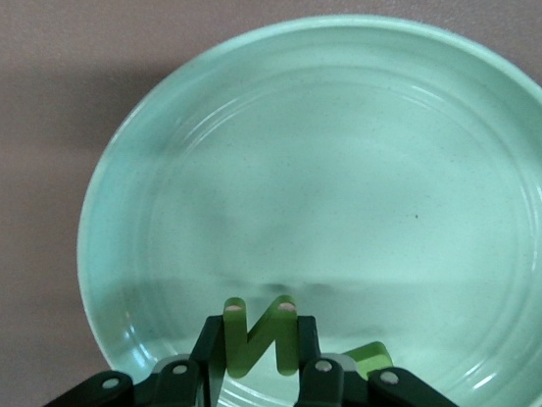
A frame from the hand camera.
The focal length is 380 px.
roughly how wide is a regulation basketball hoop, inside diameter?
about 18 inches (46 cm)

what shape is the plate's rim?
The plate's rim is round.

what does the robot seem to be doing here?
It seems to be picking up or placing a green N-shaped piece at the plate.

Give me the range from the camera to the point at column 319, row 385. Give it in m.
0.107 m

How far from the camera would you say the mint plate @ column 380, row 158 is? Give it in m.
0.147 m

Of the two, the point at column 319, row 329 and the green letter @ column 259, row 337, which one is farther back?
the point at column 319, row 329

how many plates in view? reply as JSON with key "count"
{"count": 1}

